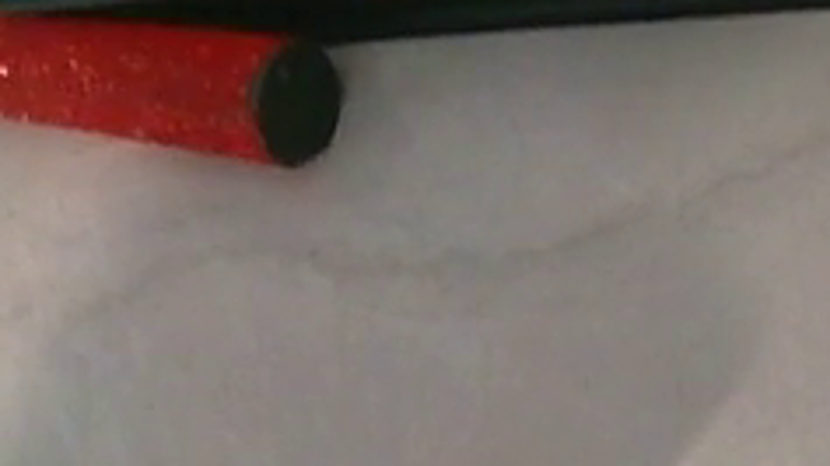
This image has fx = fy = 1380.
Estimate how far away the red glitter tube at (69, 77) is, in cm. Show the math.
Physical span ≈ 3.3 cm
Edges: (63, 126), (77, 22)
Span in the image = sqrt((77 - 63)^2 + (126 - 22)^2) = 105 px
Distance from the camera = focal length * physical span / span in the image = 1380 * 3.3 / 105 = 43.4 cm
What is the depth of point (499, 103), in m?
0.396
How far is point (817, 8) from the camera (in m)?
0.357
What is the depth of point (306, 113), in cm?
40.9
